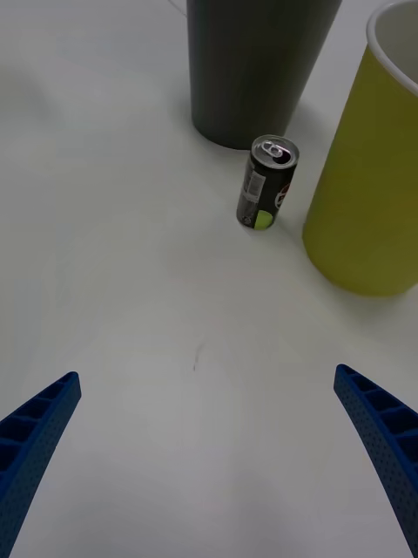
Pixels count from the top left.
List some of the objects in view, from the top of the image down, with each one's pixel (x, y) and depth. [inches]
- dark gray cup: [252, 62], 15.8 in
- black soda can: [273, 159], 14.0 in
- yellow cup: [360, 230], 12.8 in

